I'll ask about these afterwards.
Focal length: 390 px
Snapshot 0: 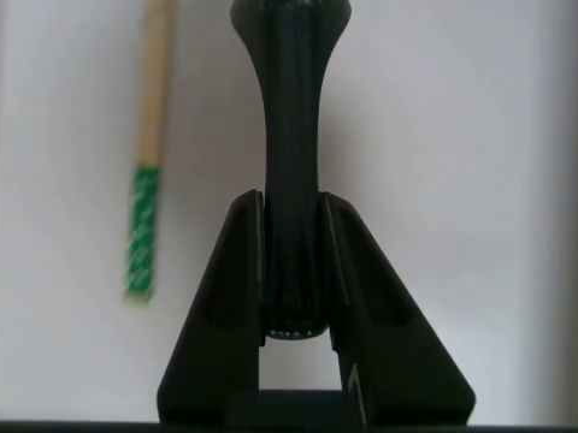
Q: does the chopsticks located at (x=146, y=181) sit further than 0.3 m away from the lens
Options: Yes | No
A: No
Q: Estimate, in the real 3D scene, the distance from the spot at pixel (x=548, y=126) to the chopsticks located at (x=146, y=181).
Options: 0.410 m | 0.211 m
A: 0.211 m
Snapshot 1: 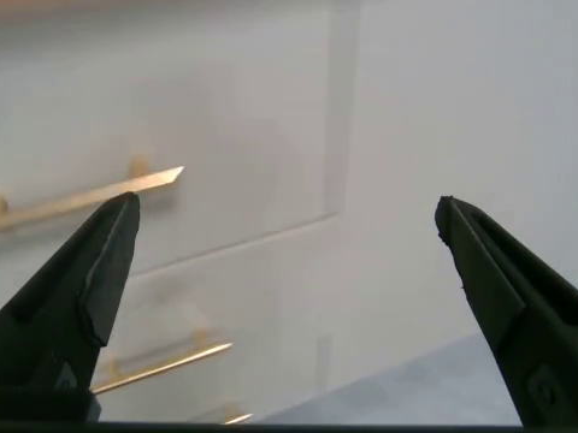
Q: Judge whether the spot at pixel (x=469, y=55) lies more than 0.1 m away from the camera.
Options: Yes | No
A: Yes
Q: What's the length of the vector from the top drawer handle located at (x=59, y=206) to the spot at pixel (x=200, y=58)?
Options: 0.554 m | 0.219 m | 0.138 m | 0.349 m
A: 0.138 m
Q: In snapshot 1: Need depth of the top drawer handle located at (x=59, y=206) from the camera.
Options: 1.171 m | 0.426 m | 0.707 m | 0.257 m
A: 0.257 m
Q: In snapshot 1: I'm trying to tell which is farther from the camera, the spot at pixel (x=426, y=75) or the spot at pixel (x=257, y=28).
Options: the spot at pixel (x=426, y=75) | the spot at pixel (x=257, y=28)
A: the spot at pixel (x=426, y=75)
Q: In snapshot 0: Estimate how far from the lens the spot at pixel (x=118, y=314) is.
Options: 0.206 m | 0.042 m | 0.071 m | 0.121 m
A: 0.206 m
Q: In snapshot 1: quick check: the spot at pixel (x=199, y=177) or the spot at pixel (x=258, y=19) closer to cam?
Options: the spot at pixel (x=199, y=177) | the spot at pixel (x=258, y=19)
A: the spot at pixel (x=258, y=19)
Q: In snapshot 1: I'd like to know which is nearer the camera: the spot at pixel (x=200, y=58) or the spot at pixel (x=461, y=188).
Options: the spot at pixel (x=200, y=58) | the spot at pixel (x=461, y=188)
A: the spot at pixel (x=200, y=58)
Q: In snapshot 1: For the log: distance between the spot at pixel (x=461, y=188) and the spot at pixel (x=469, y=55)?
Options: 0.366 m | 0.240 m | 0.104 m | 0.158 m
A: 0.158 m
